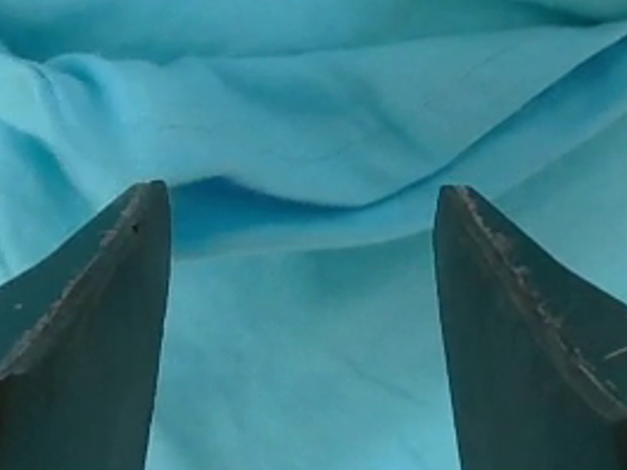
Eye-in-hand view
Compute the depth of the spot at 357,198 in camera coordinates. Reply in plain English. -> The spot at 357,198 sits 186 millimetres from the camera.
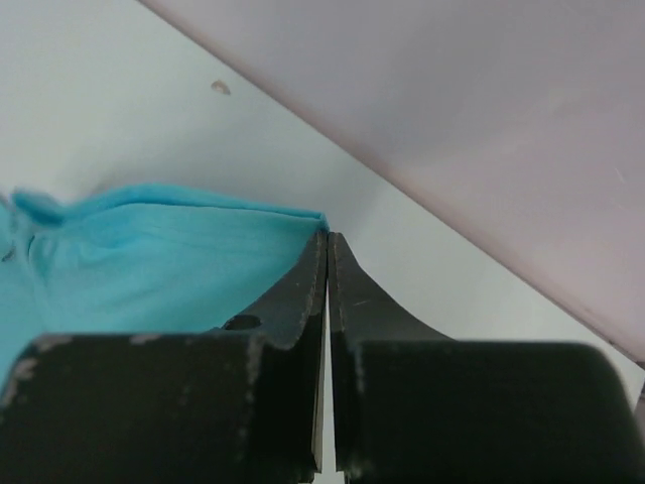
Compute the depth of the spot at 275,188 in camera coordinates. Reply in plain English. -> The spot at 275,188 sits 274 millimetres from the camera.
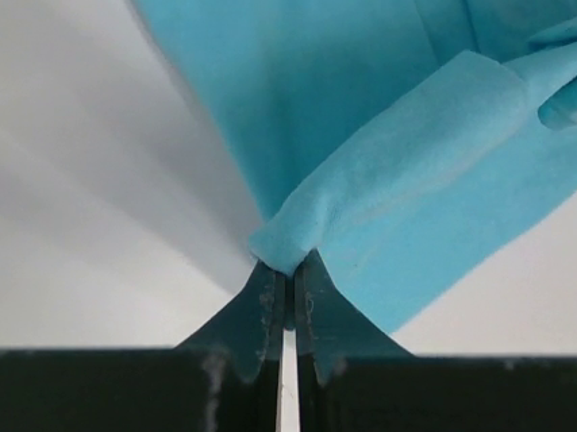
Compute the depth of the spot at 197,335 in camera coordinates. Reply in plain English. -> The spot at 197,335 sits 89 millimetres from the camera.
